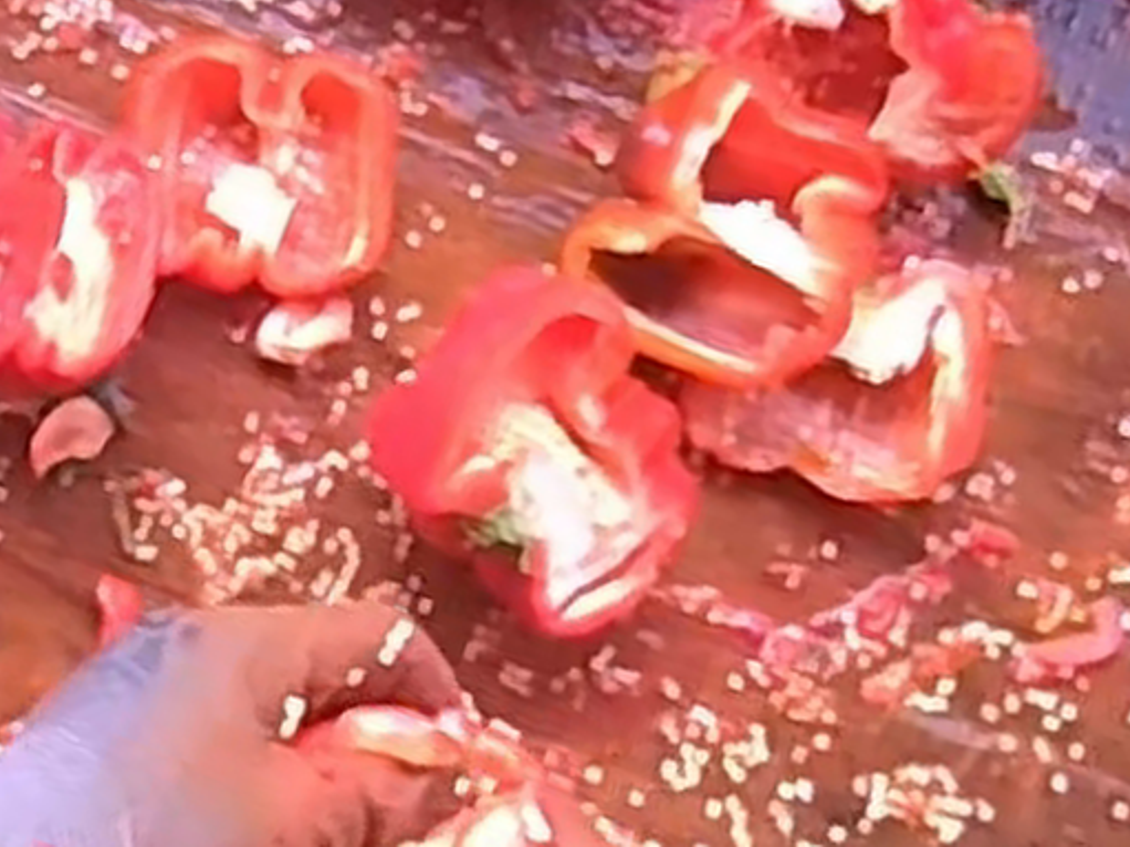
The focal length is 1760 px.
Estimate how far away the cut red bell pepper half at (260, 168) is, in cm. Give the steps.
Opposite edges: (119, 126), (398, 126)
Physical span ≈ 9.1 cm
Span in the image = 398 − 119 = 279 px
Depth = focal length × physical span ÷ span in the image = 1760 × 9.1 ÷ 279 = 57.4 cm
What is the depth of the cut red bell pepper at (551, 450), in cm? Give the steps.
Opposite edges: (427, 344), (671, 555)
Physical span ≈ 9.8 cm
Span in the image = √((671 − 427)² + (555 − 344)²) = 323 px
Depth = focal length × physical span ÷ span in the image = 1760 × 9.8 ÷ 323 = 53.4 cm
